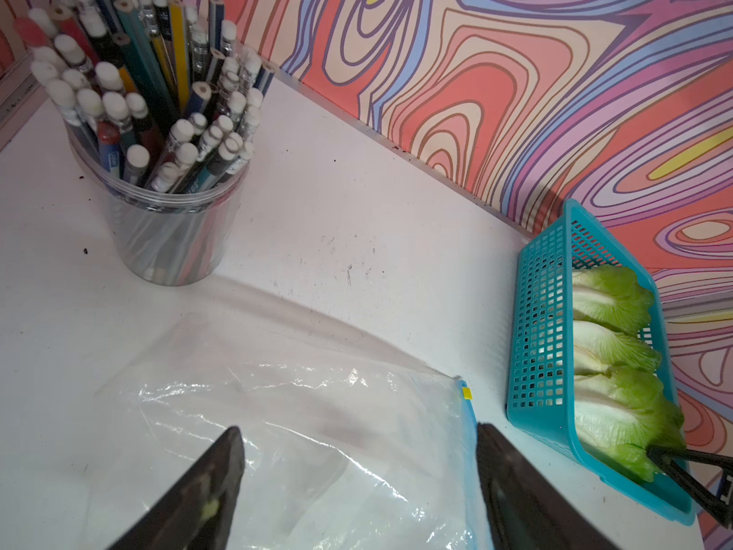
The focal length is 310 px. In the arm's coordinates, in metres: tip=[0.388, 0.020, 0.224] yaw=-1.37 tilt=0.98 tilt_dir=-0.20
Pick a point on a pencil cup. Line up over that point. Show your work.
Pencil cup: pixel (169, 232)
Spot straight below the gripper: (235, 423)
Gap right in the image ≈ -0.072 m
Gap up in the image ≈ 0.104 m
Image right, in the arm's axes = (cos(yaw), sin(yaw)) = (cos(-1.37), sin(-1.37)) = (0.199, -0.980)
Image up, in the arm's axes = (-sin(yaw), cos(yaw)) = (0.980, 0.199)
Move = gap right × image right + gap up × image up = -0.072 × (0.199, -0.980) + 0.104 × (0.980, 0.199) = (0.088, 0.091) m
Goal = tip + move = (0.388, 0.020) + (0.088, 0.091) = (0.476, 0.111) m
Length of the move = √(0.088² + 0.091²) = 0.127 m
Lined up already (within 0.02 m)? 0.127 ≥ 0.02, so no
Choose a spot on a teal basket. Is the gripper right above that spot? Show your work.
Teal basket: pixel (538, 361)
Spot straight below the gripper: (235, 423)
Gap right in the image ≈ 0.349 m
Gap up in the image ≈ 0.063 m
Image right, in the arm's axes = (cos(yaw), sin(yaw)) = (cos(-1.37), sin(-1.37)) = (0.199, -0.980)
Image up, in the arm's axes = (-sin(yaw), cos(yaw)) = (0.980, 0.199)
Move = gap right × image right + gap up × image up = 0.349 × (0.199, -0.980) + 0.063 × (0.980, 0.199) = (0.131, -0.329) m
Goal = tip + move = (0.388, 0.020) + (0.131, -0.329) = (0.519, -0.309) m
Length of the move = √(0.131² + (-0.329)²) = 0.354 m
Lined up (within 0.02 m)? 0.354 ≥ 0.02, so no
